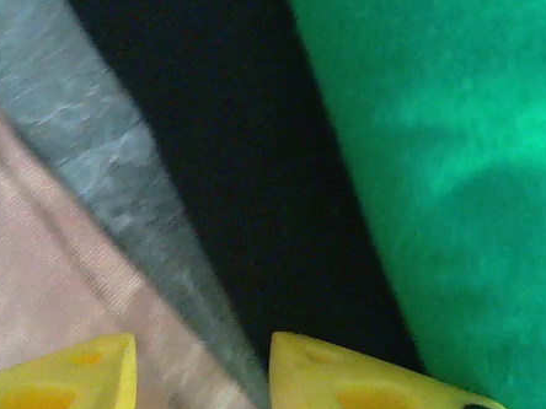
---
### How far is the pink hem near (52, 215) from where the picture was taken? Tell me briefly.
10.4 centimetres or so.

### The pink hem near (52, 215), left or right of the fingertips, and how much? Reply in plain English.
3.3 centimetres left to line up with the pink hem near (52, 215).

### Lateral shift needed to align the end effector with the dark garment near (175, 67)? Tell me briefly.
That's 0.6 centimetres left.

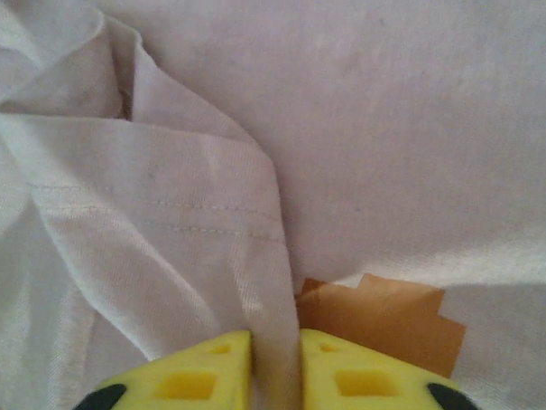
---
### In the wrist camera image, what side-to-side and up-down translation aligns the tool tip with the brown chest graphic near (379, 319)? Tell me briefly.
2.8 centimetres right and 0.4 centimetres up.

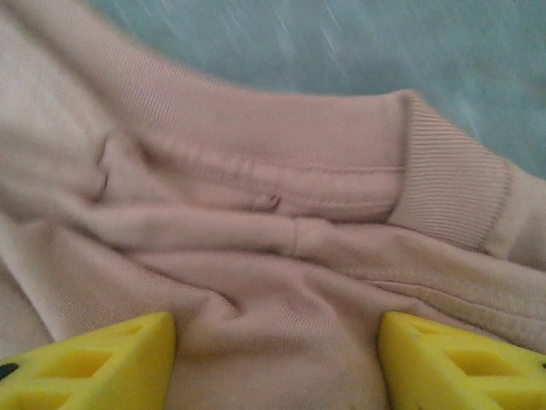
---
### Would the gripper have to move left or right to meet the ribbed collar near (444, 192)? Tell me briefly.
Right, as far as I can tell.

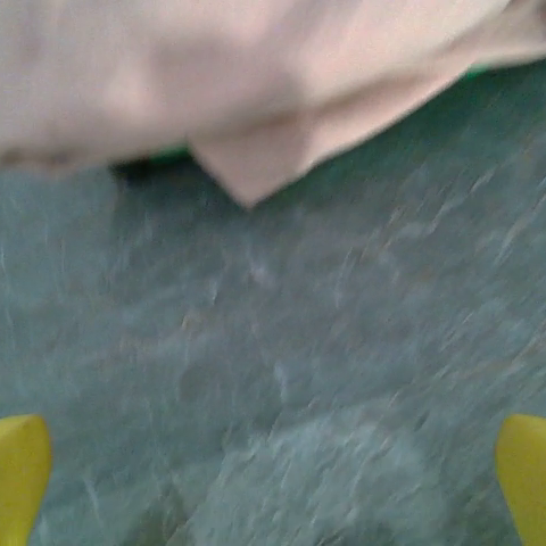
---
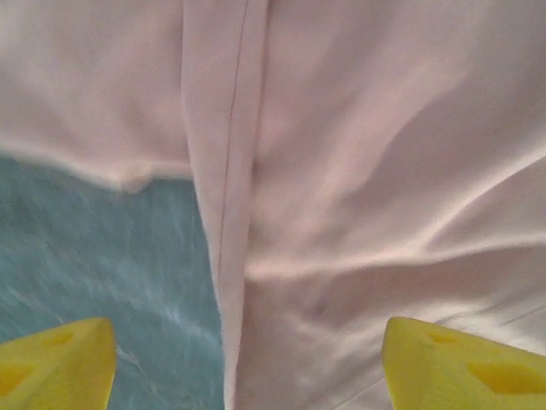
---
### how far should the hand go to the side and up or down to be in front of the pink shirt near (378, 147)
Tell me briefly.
That's 5.5 centimetres right and 1.2 centimetres up.

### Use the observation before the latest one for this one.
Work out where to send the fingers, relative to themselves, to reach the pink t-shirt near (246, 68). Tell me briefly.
0.8 centimetres left, 6.8 centimetres up and 7.7 centimetres forward, gripper frame.

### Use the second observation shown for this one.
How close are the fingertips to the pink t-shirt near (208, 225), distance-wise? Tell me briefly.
3.6 centimetres, roughly.

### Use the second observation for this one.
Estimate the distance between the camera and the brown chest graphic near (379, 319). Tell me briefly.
9.6 centimetres, roughly.

